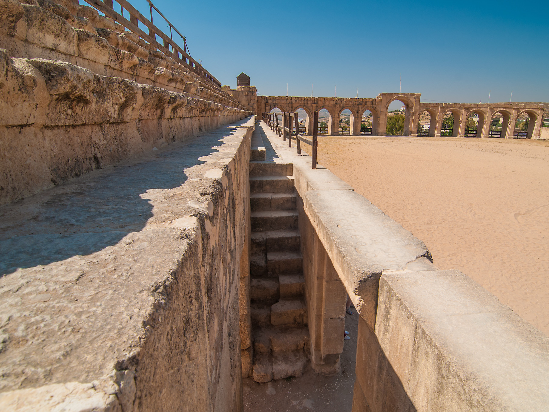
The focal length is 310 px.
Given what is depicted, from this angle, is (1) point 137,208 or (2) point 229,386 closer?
(1) point 137,208

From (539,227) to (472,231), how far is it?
6.29ft

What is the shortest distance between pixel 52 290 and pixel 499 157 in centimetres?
2173

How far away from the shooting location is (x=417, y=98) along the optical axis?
2794cm

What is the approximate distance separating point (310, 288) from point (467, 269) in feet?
11.7

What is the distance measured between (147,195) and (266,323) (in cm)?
385

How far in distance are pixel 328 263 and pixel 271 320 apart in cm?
157

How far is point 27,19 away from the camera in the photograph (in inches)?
57.7

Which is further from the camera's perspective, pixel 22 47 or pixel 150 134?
pixel 150 134

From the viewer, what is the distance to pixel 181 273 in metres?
0.77

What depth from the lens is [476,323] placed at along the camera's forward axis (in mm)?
1262

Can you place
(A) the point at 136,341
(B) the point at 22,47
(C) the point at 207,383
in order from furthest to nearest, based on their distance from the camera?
1. (B) the point at 22,47
2. (C) the point at 207,383
3. (A) the point at 136,341

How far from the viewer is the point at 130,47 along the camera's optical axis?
3.39 metres

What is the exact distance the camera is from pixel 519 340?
116 cm

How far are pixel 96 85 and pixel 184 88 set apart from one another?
3282 millimetres

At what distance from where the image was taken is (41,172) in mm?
1262

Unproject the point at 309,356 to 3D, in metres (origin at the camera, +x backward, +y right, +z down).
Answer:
(-4.55, 0.53, 2.25)

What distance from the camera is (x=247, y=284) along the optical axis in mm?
4310

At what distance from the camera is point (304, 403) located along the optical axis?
4.04 meters

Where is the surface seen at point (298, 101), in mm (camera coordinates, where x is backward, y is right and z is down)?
(-28476, 2263, -9712)

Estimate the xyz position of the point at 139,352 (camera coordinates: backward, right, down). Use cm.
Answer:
(-52, -23, 25)

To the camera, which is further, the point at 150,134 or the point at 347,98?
the point at 347,98

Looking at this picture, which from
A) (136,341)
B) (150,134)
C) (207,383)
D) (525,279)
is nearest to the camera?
(136,341)
